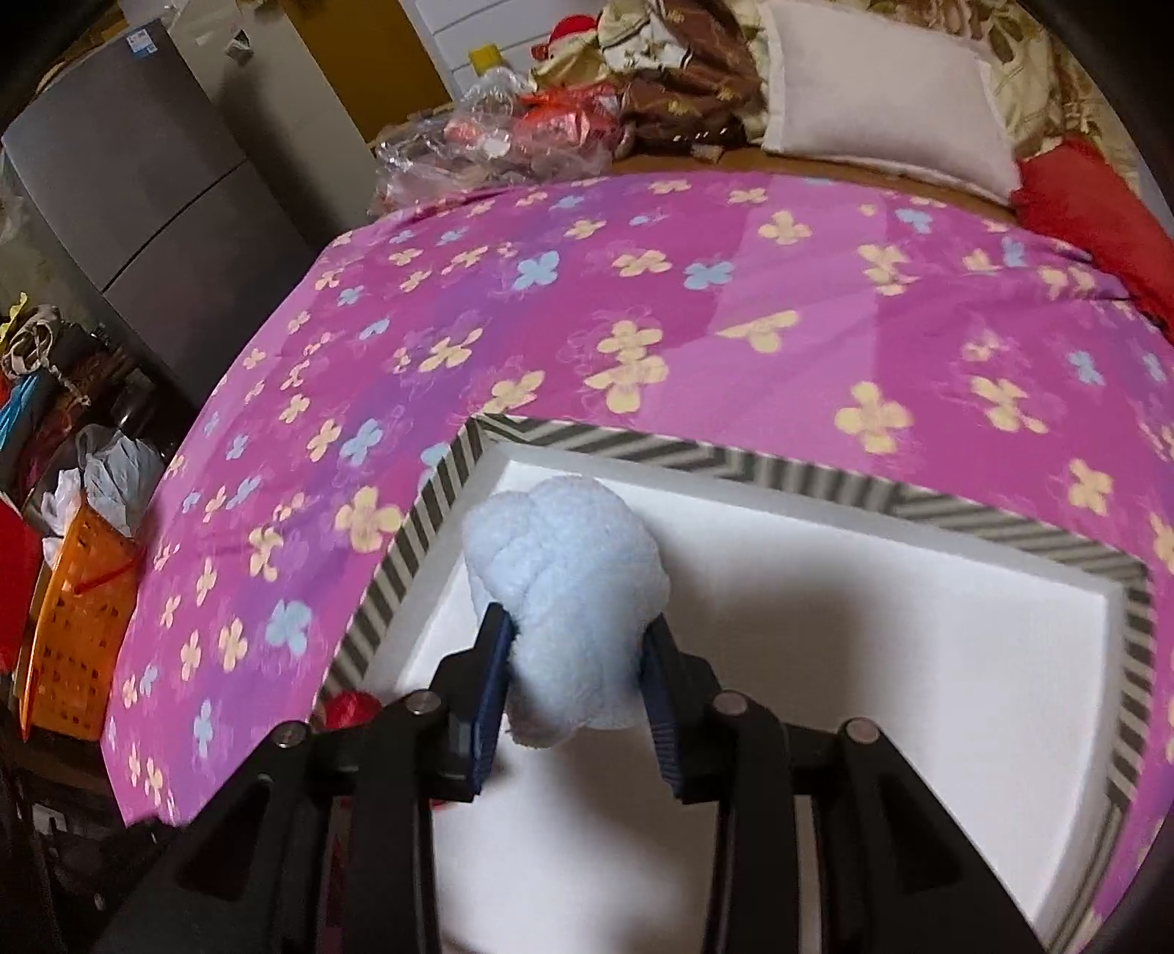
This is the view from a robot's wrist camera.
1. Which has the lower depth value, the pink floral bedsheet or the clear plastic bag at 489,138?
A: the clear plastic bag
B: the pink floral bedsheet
B: the pink floral bedsheet
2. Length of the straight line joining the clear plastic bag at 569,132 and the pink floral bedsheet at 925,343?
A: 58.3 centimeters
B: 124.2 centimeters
A: 58.3 centimeters
